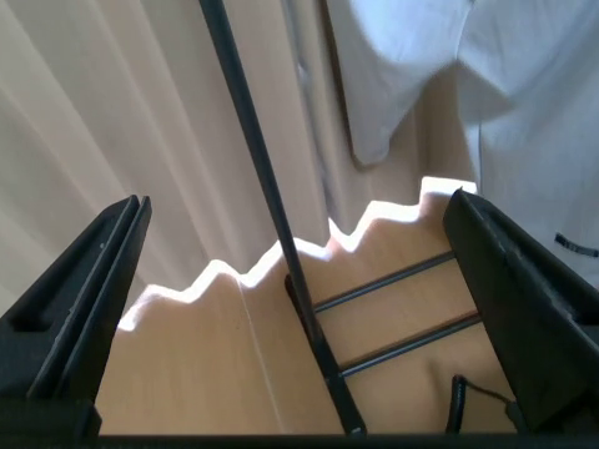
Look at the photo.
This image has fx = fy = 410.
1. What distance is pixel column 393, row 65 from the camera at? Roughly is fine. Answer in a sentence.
It's roughly 21 in from the lens.
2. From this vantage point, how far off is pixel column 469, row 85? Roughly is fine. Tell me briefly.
Maybe 19 in.
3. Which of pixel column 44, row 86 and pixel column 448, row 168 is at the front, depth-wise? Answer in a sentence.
The closer one is pixel column 44, row 86.
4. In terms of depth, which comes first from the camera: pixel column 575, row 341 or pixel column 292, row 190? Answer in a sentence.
The closer one is pixel column 575, row 341.
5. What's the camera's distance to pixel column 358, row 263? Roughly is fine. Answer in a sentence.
It's about 40 in away.
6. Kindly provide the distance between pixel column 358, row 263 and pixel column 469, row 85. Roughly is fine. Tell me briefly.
approx 23 in
